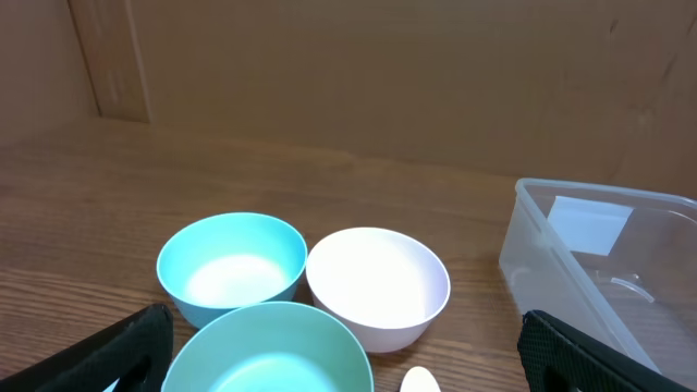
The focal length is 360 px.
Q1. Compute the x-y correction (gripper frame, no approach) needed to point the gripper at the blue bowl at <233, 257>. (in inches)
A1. The gripper should go 4.5 in left and 5.3 in down.

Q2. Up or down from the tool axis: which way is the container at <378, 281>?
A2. For pointing at the container at <378, 281>, the required vertical shift in the gripper's frame is down.

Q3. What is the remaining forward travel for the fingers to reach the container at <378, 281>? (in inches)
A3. Close to 7.9 in.

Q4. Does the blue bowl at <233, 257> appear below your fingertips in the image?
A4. No.

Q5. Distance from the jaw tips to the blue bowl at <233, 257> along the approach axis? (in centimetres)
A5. The blue bowl at <233, 257> is 21.7 cm ahead.

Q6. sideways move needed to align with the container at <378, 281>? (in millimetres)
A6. Close to 28 mm right.

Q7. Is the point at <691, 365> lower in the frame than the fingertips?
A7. Yes.

